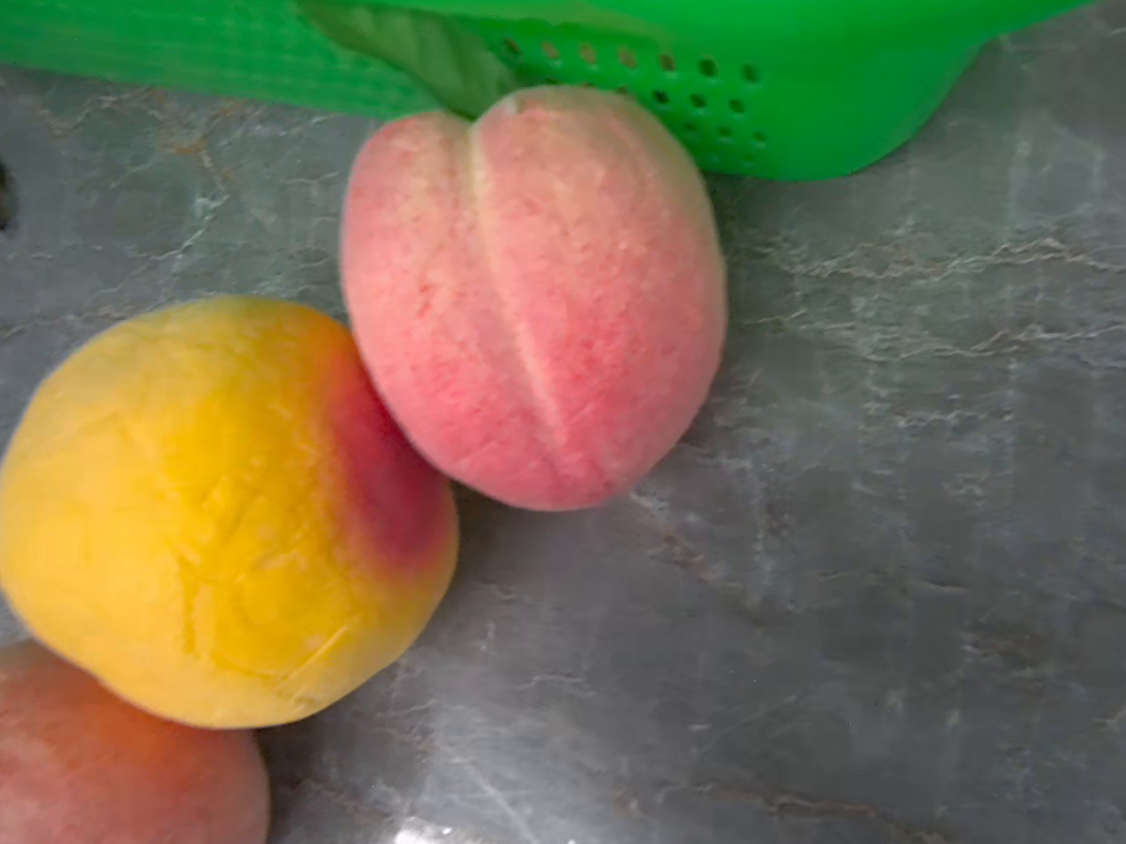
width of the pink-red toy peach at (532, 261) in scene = 7 cm
